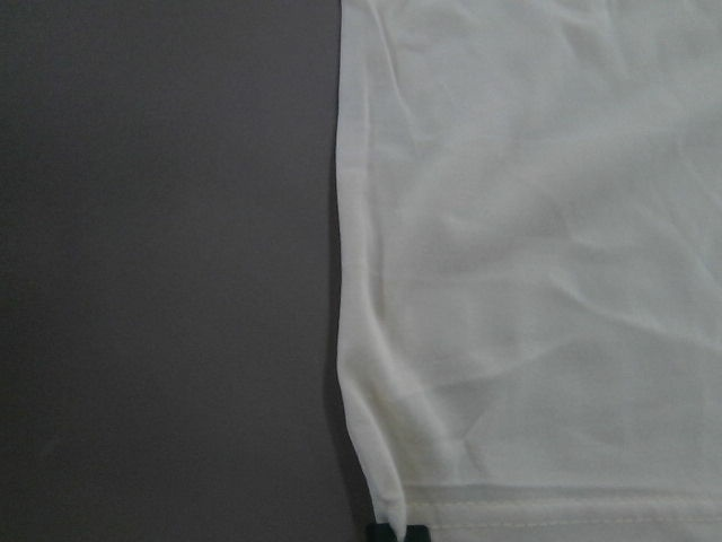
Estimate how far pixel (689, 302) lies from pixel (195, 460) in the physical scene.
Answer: Roughly 169 mm
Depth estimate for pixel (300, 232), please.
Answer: Roughly 170 mm
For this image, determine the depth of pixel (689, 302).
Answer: Roughly 177 mm
